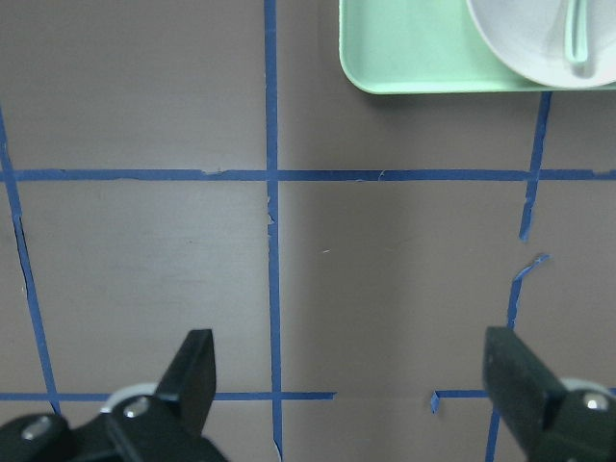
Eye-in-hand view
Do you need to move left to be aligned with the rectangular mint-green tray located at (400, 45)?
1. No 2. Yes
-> 1
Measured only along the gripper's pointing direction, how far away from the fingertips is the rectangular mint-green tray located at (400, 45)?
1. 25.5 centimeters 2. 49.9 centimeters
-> 1
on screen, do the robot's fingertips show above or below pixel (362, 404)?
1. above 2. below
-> 1
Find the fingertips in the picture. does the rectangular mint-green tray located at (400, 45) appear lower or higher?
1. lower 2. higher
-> 2
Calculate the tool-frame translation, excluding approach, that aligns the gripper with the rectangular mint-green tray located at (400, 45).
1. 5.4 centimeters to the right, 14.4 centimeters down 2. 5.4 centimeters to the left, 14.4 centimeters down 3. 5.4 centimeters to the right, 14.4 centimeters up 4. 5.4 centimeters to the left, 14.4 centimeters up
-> 3
